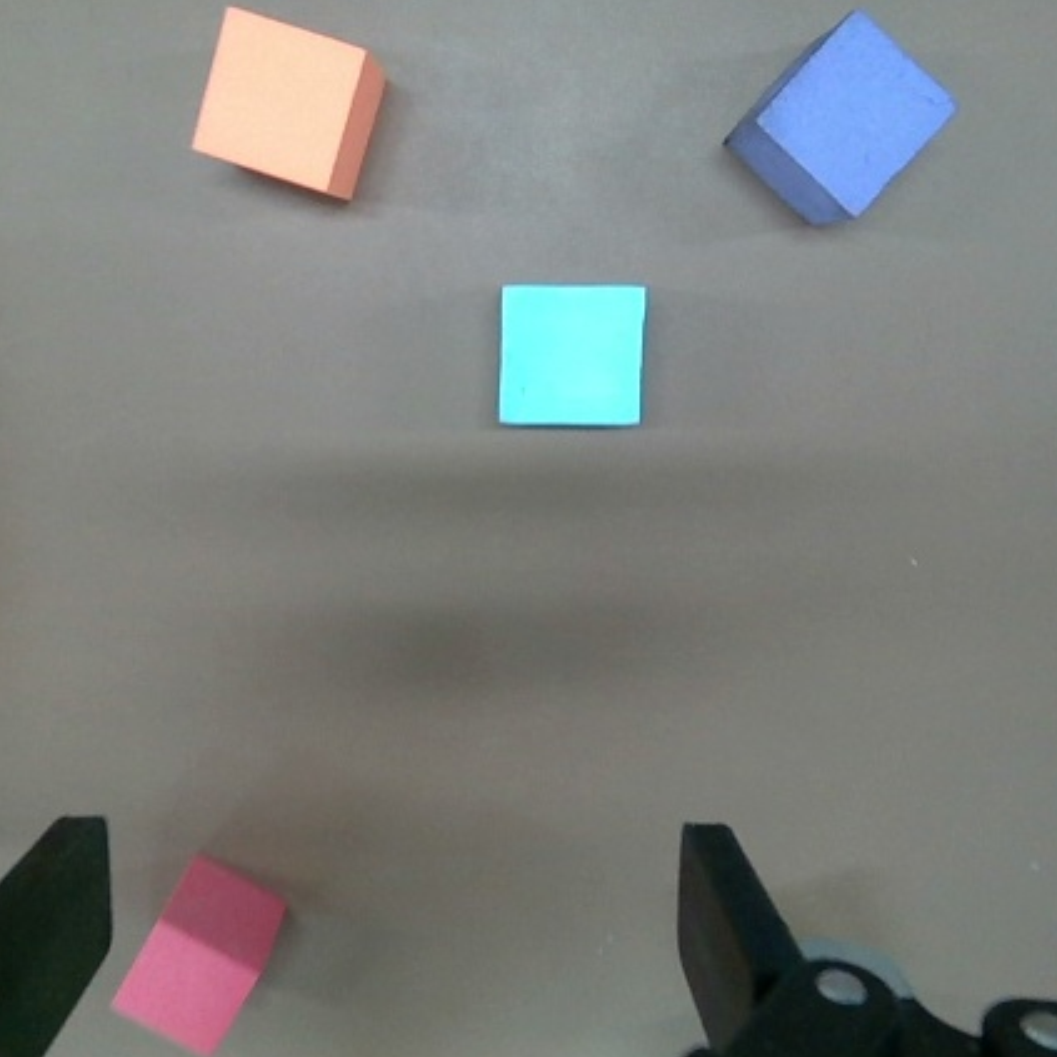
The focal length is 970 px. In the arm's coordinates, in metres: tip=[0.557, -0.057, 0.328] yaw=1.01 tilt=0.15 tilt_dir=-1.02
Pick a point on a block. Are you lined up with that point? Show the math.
Block: at (848, 116)
Where the gripper would land: (482, 457)
Gap right in the image ≈ 0.153 m
Gap up in the image ≈ 0.151 m
Image right, in the arm's axes = (cos(yaw), sin(yaw)) = (cos(1.01), sin(1.01)) = (0.532, 0.847)
Image up, in the arm's axes = (-sin(yaw), cos(yaw)) = (-0.847, 0.532)
Move = gap right × image right + gap up × image up = 0.153 × (0.532, 0.847) + 0.151 × (-0.847, 0.532) = (-0.047, 0.210) m
New position = tip + move = (0.557, -0.057) + (-0.047, 0.210) = (0.510, 0.153) m
Length of the move = √((-0.047)² + 0.210²) = 0.215 m
Lined up (within 0.02 m)? 0.215 ≥ 0.02, so no
